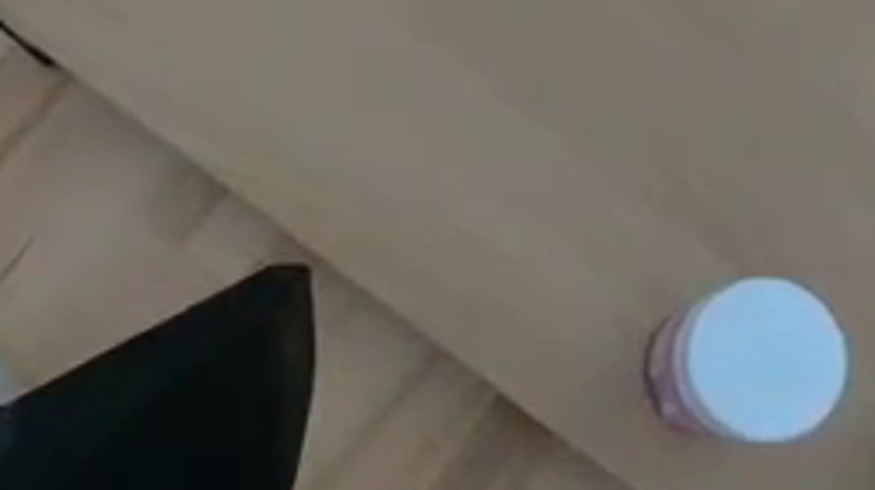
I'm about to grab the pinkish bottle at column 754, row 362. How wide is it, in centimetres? Best guess: 3.8 cm.
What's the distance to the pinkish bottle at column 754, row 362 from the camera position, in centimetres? I'd say 26.4 cm.
